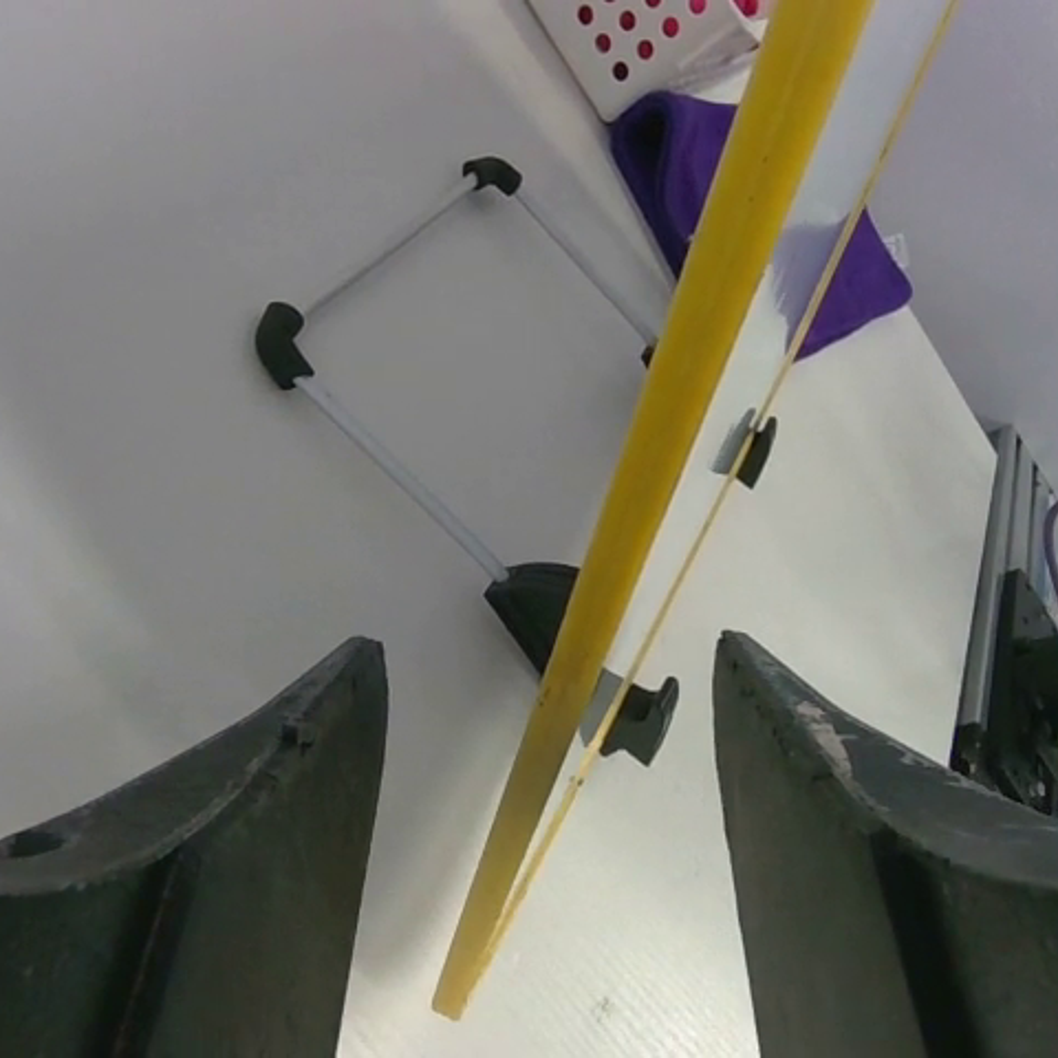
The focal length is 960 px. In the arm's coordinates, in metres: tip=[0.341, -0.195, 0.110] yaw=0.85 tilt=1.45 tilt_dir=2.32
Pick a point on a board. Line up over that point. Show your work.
Board: pixel (807, 71)
Where the gripper would land: (240, 791)
Offset right in the image: about -0.048 m (measured in the arm's xy plane; from this camera angle, the point appears right of the landing spot)
Offset up in the image: about 0.005 m
Image right, in the arm's axes = (cos(yaw), sin(yaw)) = (cos(0.85), sin(0.85)) = (0.660, 0.751)
Image up, in the arm's axes = (-sin(yaw), cos(yaw)) = (-0.751, 0.660)
Move = offset right * image right + offset up * image up = -0.048 * (0.660, 0.751) + 0.005 * (-0.751, 0.660) = (-0.035, -0.033) m
Goal = tip + move = (0.341, -0.195) + (-0.035, -0.033) = (0.306, -0.228) m
Length of the move = sqrt((-0.035)^2 + (-0.033)^2) = 0.048 m
Lined up to begin with (within 0.02 m)? 0.048 >= 0.02, so no
